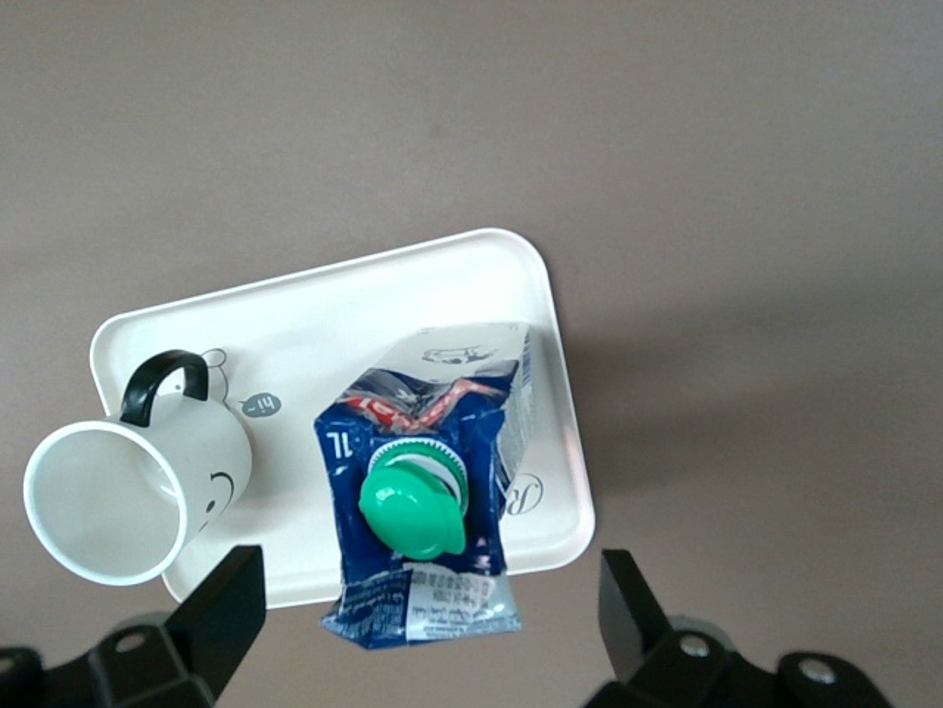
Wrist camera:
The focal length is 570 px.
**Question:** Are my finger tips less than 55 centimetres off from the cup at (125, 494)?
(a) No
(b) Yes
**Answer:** (b)

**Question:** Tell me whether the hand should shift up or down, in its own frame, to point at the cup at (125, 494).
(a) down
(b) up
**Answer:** (a)

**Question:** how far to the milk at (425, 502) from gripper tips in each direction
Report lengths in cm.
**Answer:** Left by 0.3 centimetres, up by 2.0 centimetres and back by 0.3 centimetres.

